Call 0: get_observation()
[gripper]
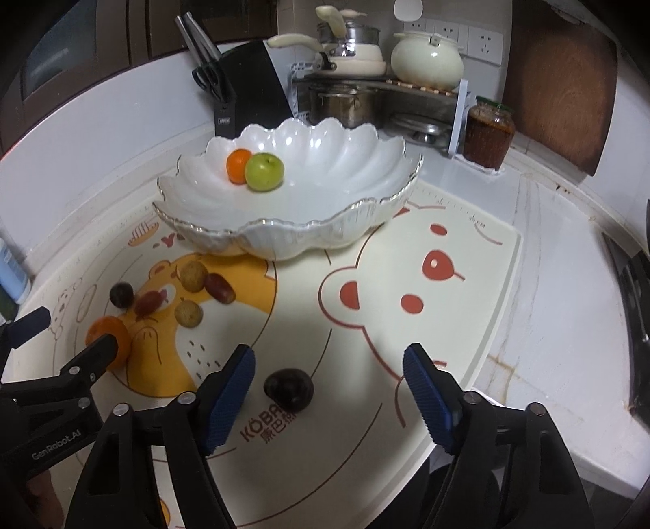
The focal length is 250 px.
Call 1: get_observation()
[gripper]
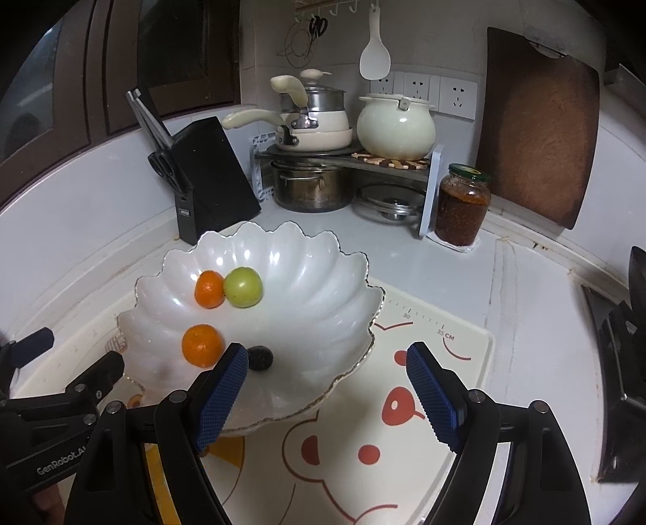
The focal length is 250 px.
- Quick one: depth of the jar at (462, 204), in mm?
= 377
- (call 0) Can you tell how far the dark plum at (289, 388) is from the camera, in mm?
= 132
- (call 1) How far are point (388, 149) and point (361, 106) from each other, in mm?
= 217
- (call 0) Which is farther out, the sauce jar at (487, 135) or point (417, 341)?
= sauce jar at (487, 135)
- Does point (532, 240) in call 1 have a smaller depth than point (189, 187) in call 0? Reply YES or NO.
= NO.
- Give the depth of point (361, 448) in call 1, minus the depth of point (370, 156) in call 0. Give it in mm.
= -120
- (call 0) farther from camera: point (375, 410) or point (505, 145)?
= point (505, 145)
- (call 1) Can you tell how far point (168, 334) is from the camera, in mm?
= 250
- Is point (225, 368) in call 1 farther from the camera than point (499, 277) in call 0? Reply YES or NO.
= NO.
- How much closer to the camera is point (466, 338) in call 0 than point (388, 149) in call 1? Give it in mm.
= 239
